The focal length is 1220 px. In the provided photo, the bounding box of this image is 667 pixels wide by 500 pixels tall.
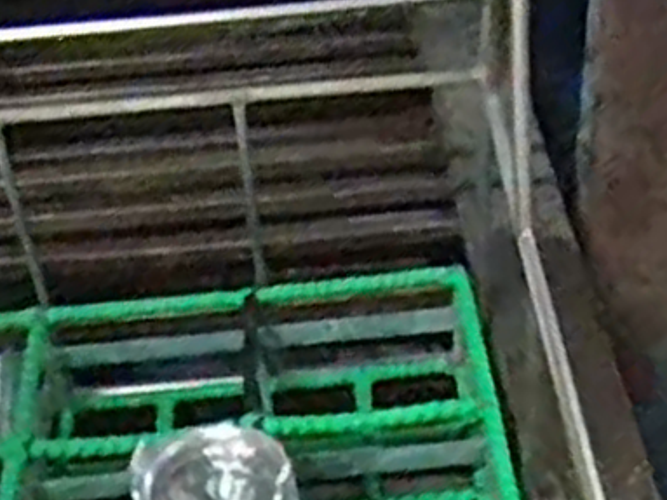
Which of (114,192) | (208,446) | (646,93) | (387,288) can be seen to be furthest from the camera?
(114,192)

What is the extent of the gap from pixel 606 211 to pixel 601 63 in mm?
146

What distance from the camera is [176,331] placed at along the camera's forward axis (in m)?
0.900

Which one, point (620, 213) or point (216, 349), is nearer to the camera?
point (216, 349)

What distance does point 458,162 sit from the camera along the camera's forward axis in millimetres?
1155

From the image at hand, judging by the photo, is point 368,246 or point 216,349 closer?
point 216,349

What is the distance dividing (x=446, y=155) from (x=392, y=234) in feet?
0.428

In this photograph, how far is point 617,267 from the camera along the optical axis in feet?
3.696

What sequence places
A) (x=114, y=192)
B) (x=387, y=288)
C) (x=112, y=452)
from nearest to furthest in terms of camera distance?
(x=112, y=452) → (x=387, y=288) → (x=114, y=192)

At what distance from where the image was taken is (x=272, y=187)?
1.129 meters

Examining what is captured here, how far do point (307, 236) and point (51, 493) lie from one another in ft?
1.204

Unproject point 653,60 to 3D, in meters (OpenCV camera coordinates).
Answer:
(0.257, -0.152, 0.998)

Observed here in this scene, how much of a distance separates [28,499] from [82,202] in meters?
0.389

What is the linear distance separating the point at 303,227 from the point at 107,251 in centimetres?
17.7

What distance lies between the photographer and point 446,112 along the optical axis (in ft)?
3.757

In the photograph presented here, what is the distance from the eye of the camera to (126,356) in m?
0.912

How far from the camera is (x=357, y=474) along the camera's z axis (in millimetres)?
838

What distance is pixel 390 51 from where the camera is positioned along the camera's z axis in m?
1.301

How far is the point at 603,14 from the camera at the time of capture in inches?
39.27

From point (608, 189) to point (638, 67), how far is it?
0.395 ft

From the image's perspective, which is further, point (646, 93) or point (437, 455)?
point (646, 93)

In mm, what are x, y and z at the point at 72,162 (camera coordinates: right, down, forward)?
(-255, -85, 1194)

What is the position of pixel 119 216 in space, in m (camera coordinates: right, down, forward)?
(-0.197, -0.030, 1.125)
